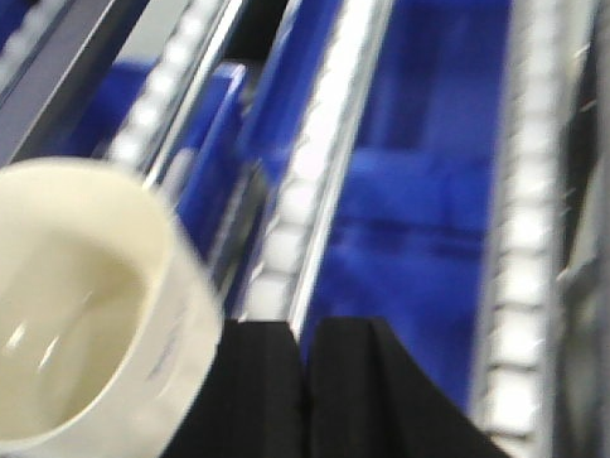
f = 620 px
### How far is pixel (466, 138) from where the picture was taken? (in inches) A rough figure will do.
Maybe 35 inches.

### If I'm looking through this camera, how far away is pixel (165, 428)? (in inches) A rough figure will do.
Maybe 13 inches.

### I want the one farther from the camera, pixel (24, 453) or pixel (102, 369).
The farther one is pixel (102, 369).

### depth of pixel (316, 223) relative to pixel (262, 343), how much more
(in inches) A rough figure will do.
Just about 13 inches.

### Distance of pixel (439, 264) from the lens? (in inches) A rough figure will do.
Around 33 inches.

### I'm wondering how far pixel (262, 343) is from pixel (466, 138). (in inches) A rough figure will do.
~33 inches

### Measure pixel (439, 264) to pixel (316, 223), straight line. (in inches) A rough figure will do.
About 17 inches, straight-line.

